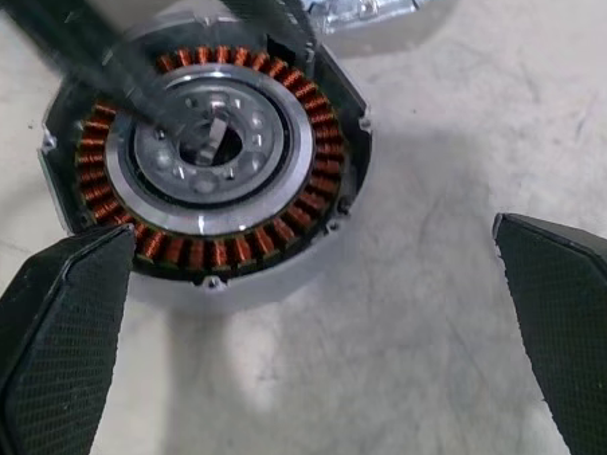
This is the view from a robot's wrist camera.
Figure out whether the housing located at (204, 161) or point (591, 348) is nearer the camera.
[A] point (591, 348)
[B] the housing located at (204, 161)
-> A
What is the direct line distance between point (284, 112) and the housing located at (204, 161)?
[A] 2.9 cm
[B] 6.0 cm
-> A
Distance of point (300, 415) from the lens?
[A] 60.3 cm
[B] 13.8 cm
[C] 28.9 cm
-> B
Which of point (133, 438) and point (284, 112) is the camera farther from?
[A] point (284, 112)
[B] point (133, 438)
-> A
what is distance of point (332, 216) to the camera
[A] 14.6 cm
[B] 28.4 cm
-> A
